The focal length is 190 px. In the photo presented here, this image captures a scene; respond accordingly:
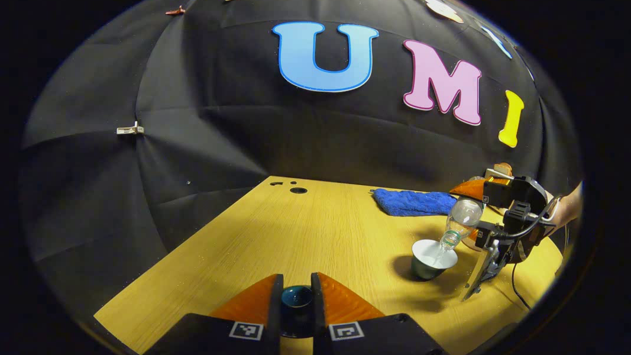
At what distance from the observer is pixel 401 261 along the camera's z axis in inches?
10.62

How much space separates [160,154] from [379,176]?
2.560ft

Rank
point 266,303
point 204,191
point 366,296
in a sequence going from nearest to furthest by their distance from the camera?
point 266,303 < point 366,296 < point 204,191

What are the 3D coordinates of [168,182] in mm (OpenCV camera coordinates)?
(-508, 12, 506)

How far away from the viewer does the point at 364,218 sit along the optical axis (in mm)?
445

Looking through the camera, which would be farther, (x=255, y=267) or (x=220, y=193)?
(x=220, y=193)

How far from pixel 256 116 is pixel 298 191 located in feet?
1.068

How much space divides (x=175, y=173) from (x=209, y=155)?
15.1cm

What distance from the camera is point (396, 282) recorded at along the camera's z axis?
0.218 metres

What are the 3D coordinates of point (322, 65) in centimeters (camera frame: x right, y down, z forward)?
(3.4, -39.5, 48.8)

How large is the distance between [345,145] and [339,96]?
189 mm

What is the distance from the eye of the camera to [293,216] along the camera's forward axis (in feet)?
1.389

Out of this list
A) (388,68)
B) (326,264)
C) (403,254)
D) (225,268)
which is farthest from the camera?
(388,68)

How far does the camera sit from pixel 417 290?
19.5 centimetres

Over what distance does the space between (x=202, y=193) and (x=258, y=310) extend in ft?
2.247

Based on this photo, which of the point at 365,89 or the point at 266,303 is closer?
the point at 266,303

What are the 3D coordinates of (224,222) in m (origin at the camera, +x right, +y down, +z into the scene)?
(-0.190, 0.107, 0.350)

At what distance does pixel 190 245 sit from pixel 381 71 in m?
0.710

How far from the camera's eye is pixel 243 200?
1.610 feet

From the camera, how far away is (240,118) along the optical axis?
58.9cm

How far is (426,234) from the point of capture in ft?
1.202

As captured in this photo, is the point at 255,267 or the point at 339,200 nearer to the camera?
the point at 255,267

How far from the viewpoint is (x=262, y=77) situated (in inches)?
20.32
